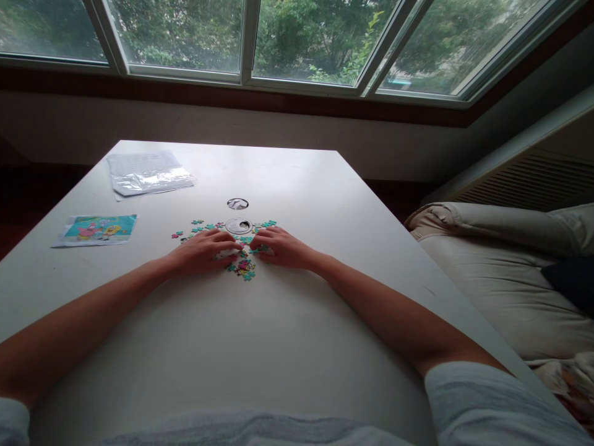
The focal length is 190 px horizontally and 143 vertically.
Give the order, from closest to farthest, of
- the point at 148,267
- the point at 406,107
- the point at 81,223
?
the point at 148,267 < the point at 81,223 < the point at 406,107

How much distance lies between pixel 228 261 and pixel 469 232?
143.8cm

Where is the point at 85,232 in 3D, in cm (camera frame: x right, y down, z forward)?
(-47.3, 3.1, 32.9)

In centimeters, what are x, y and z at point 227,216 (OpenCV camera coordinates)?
(-17.9, -2.0, 47.3)

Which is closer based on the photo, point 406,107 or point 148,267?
point 148,267

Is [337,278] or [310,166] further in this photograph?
[310,166]

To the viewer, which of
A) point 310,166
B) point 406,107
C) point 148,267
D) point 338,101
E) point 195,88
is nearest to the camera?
point 148,267

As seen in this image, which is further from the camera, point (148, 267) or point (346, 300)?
point (346, 300)

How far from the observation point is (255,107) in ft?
3.917

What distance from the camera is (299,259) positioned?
0.374 m

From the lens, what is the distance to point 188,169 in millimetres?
580

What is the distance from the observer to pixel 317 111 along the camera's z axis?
4.315ft

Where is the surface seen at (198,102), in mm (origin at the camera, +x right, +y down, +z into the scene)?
(-596, -979, 1059)

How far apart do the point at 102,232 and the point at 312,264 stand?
46.8cm

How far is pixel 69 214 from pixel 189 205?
28.8 centimetres

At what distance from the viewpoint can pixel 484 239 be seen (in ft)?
4.975

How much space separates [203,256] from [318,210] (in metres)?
0.368

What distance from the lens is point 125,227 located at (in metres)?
0.367

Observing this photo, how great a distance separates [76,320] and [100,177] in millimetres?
533

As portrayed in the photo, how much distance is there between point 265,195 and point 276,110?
109.2 cm

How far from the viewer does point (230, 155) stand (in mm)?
723

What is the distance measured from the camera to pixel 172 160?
59.0cm

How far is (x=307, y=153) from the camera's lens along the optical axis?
85.3 centimetres
